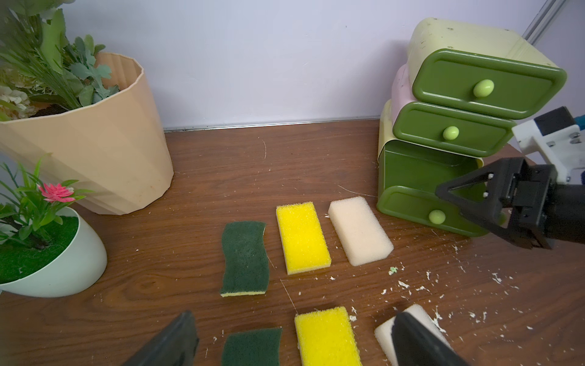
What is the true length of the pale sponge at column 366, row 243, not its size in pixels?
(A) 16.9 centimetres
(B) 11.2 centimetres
(B)
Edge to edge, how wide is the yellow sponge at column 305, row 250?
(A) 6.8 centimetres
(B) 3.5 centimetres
(A)
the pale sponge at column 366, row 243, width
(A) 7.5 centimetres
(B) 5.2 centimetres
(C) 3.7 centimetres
(A)
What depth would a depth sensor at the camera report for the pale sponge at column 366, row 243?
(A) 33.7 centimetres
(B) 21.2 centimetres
(A)
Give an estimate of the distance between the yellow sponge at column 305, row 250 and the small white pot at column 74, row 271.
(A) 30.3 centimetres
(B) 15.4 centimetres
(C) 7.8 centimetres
(A)
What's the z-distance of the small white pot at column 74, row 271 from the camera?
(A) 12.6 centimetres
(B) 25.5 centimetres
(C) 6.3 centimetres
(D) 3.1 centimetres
(B)
